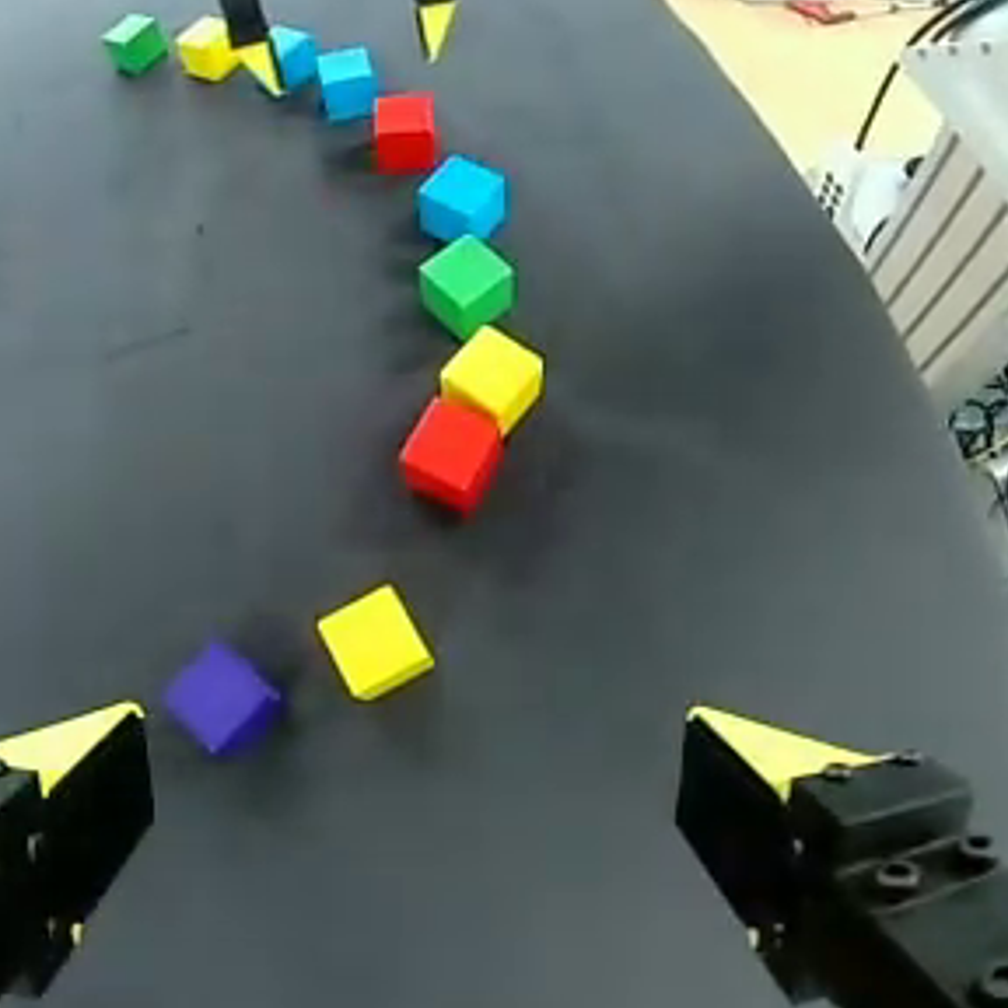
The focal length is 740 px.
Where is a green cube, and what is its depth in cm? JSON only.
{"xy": [467, 285], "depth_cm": 31.2}
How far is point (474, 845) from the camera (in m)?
0.250
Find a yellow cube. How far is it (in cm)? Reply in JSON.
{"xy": [372, 642], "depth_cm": 25.8}
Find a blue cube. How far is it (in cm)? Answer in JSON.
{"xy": [467, 197], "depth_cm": 33.1}
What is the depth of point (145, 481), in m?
0.324
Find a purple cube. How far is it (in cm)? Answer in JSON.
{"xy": [225, 705], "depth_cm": 25.3}
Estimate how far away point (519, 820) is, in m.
0.252
